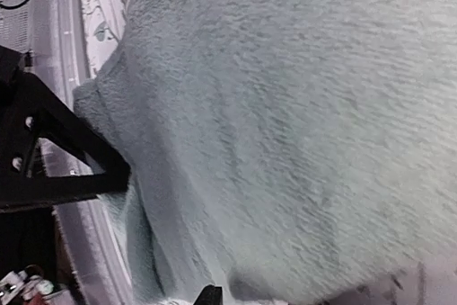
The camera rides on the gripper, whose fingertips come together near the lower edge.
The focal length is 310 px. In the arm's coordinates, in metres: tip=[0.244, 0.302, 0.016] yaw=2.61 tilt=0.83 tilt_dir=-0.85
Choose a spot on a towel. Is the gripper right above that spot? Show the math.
Towel: at (313, 94)
Spot straight below the gripper: (275, 284)
Gap right in the picture ≈ 0.013 m
Gap up in the picture ≈ 0.065 m
Picture right, in the arm's axes = (cos(yaw), sin(yaw)) = (cos(2.61), sin(2.61)) = (-0.862, 0.507)
Picture up, in the arm's axes = (-sin(yaw), cos(yaw)) = (-0.507, -0.862)
Move = gap right * picture right + gap up * picture up = 0.013 * (-0.862, 0.507) + 0.065 * (-0.507, -0.862) = (-0.044, -0.049) m
Target = tip + move = (0.244, 0.302) + (-0.044, -0.049) = (0.200, 0.253) m
Length of the move = sqrt((-0.044)^2 + (-0.049)^2) = 0.066 m
Lined up (within 0.02 m)? 0.066 >= 0.02, so no
